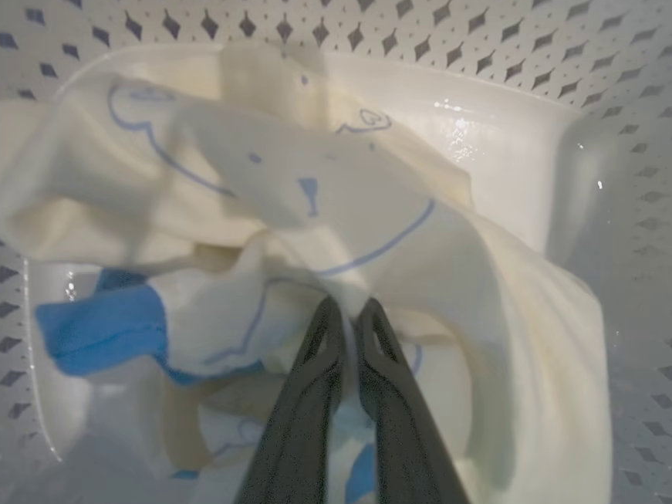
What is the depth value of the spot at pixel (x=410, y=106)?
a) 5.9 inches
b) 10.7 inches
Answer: a)
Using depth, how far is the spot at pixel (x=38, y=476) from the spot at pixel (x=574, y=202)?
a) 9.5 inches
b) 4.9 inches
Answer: a)
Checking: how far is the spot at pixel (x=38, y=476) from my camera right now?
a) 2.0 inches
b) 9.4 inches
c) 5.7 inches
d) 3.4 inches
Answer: c)
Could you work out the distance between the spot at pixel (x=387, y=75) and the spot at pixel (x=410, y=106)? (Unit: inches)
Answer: 0.6 inches
